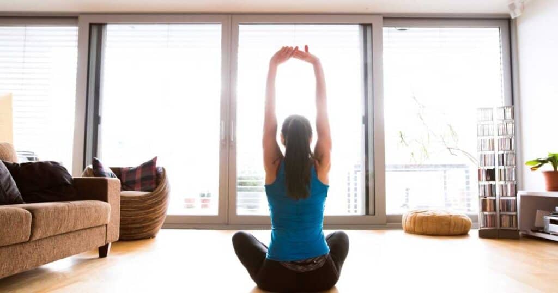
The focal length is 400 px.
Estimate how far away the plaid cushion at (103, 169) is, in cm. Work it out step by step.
Edge pixels: (92, 158), (116, 178)
True span ≈ 28.3 cm
Span in pixels = √((116 - 92)² + (178 - 158)²) = 31 px
Distance from the camera = focal length · true span / span in pixels = 400 · 28.3 / 31 = 365.2 cm
